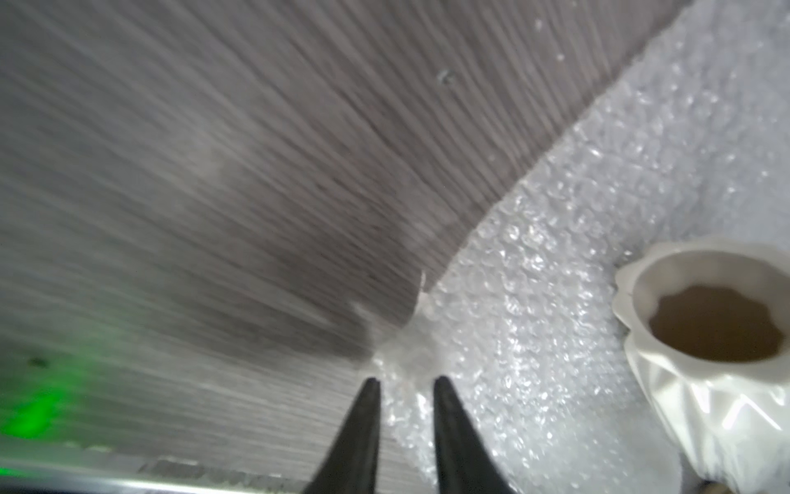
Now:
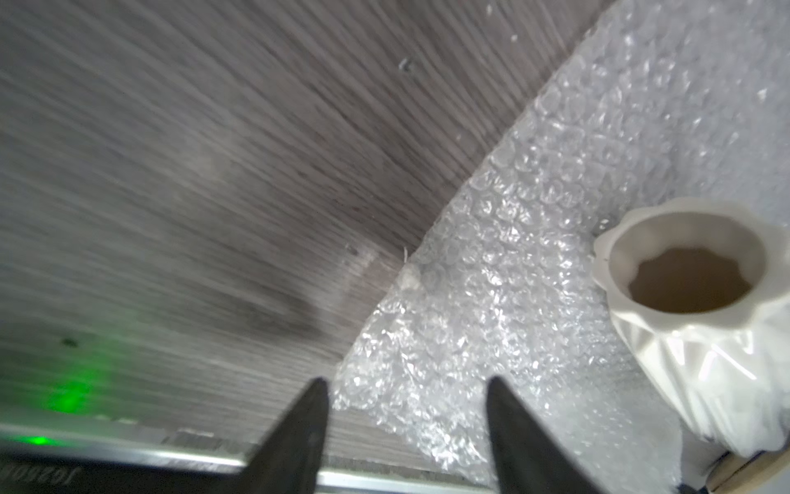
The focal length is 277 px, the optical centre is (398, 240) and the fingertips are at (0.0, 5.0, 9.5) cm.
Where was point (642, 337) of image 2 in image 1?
[662, 377]
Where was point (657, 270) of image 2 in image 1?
[677, 306]
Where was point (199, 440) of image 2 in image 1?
[181, 468]
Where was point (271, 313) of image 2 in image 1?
[273, 336]
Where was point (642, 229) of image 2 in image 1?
[667, 264]
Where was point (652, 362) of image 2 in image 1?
[670, 404]
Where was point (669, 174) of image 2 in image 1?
[696, 209]
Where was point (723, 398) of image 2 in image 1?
[741, 445]
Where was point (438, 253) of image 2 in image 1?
[462, 281]
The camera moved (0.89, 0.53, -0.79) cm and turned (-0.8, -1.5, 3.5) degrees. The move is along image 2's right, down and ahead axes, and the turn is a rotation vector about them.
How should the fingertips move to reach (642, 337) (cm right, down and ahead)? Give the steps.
Same point in image 1: (662, 377)
Lens distortion: small
Without the rotation = (662, 377) rotated by (0.8, 1.5, -3.5) degrees = (682, 359)
Shift in x = 682 − 642 = 40 px
Pixels from centre = 682 − 398 = 284 px
Depth = (focal length × move right − pixels from centre × move ahead) ÷ shift = (277 × 0.89 − 284 × (-0.79)) ÷ 40 = (246.53 − (-224.36)) ÷ 40 = 470.89 ÷ 40 = 11.8 cm
Right of the camera ≈ 10.4 cm
Down from the camera ≈ 3.9 cm
From the fingertips = (right, down, depth) − fingertips = (10.4, 3.9, 11.8) − (0.0, 5.0, 9.5) = (10.4, -1.1, 2.3) cm
Between the fingers? no
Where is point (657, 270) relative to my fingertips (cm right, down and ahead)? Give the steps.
Same point in image 1: (677, 306)
Lens distortion: small
Without the rotation = (677, 306) rotated by (0.8, 1.5, -3.5) degrees = (695, 286)
Shift in x = 695 − 657 = 38 px
Pixels from centre = 695 − 398 = 297 px
Depth = (focal length × move right − pixels from centre × move ahead) ÷ shift = (277 × 0.89 − 297 × (-0.79)) ÷ 38 = (246.53 − (-234.63)) ÷ 38 = 481.16 ÷ 38 = 12.7 cm
Right of the camera = (x − centre x) × depth ÷ focal length = (657 − 398) × 12.7 ÷ 277 = 11.9 cm
Down from the camera = (y − centre y) × depth ÷ focal length = (270 − 240) × 12.7 ÷ 277 = 1.4 cm
From the fingertips = (right, down, depth) − fingertips = (11.9, 1.4, 12.7) − (0.0, 5.0, 9.5) = (11.9, -3.6, 3.2) cm
Between the fingers? no
